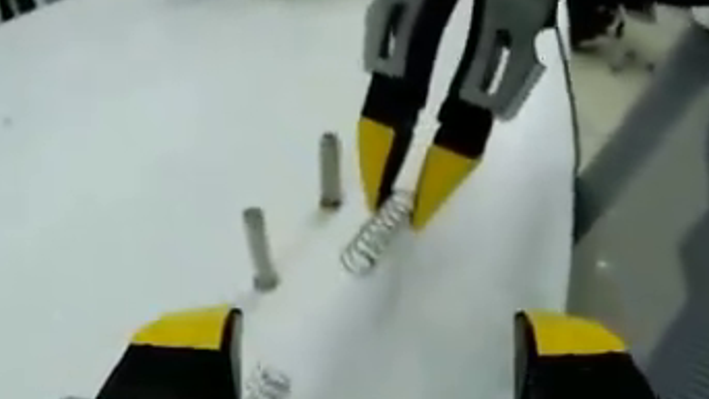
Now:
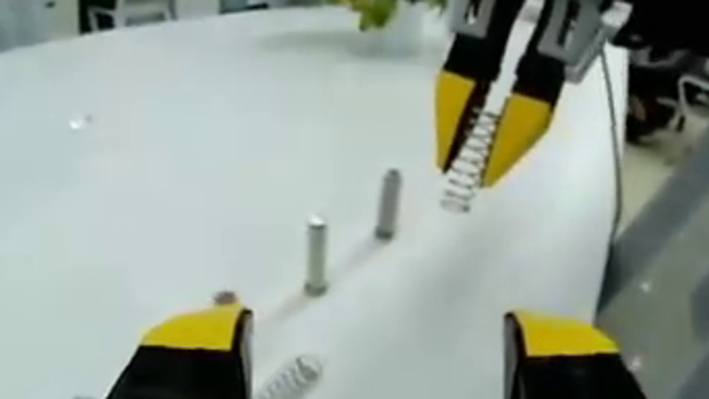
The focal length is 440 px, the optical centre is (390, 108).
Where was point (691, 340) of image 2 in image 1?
[677, 291]
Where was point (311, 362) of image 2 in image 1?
[276, 376]
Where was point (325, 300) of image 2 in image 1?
[278, 292]
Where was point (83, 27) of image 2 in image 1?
[5, 13]
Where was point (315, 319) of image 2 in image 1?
[271, 313]
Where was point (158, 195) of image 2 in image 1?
[88, 198]
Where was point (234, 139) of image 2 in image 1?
[159, 115]
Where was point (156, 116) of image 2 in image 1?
[77, 104]
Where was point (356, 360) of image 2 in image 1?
[325, 358]
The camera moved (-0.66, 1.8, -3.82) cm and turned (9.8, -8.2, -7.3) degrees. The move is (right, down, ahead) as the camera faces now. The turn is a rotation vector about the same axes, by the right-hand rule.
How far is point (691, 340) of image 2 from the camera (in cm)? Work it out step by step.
Match in image 1: (677, 291)
Lens distortion: too large to triangulate
Estimated depth: about 18.4 cm
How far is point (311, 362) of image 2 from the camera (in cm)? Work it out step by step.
Match in image 1: (276, 376)
Lens distortion: too large to triangulate
Estimated depth: about 21.7 cm
